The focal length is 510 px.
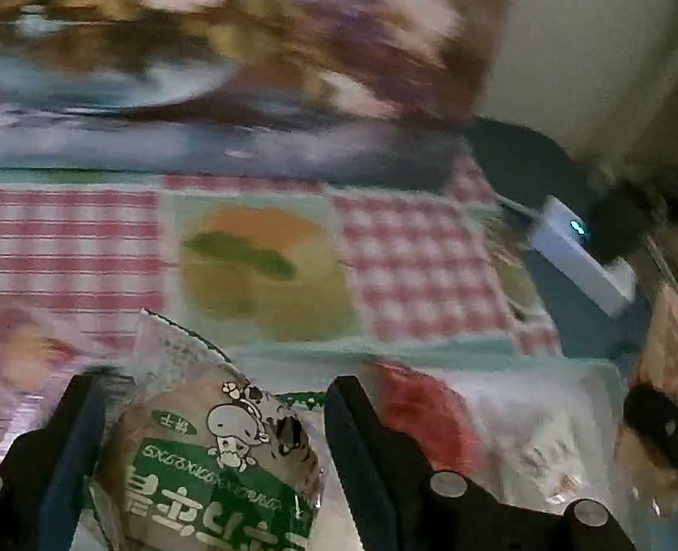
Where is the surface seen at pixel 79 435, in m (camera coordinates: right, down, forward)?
(-0.047, 0.031, 0.083)

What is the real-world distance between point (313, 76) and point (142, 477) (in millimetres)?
291

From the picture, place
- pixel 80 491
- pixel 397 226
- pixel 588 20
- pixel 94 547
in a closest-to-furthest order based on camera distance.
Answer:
pixel 80 491, pixel 94 547, pixel 397 226, pixel 588 20

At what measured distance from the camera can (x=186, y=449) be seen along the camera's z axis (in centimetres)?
9.7

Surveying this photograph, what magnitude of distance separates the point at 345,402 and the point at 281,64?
0.26 m

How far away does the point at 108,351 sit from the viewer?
0.813 ft

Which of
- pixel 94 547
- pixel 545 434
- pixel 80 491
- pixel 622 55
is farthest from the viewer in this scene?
pixel 622 55

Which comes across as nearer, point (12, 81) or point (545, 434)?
point (12, 81)

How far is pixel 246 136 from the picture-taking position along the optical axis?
336mm

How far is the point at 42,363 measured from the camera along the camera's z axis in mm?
202

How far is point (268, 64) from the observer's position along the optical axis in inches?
12.03

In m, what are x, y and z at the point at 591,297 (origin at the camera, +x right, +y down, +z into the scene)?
(0.238, 0.021, 0.432)

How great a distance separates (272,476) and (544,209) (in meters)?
0.45

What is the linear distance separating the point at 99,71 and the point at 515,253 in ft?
1.15

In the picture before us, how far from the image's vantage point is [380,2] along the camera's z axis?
0.30 metres

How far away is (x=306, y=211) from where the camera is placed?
361 millimetres

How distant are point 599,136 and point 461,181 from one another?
0.986 ft

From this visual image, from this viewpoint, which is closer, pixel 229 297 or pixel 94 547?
pixel 94 547

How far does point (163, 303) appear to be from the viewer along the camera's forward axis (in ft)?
0.92

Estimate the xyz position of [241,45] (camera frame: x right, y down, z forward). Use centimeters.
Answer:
(-5.5, -14.4, 29.1)

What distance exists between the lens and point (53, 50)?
0.816 ft

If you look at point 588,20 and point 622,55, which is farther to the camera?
point 622,55

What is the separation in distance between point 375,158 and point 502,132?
22.8cm
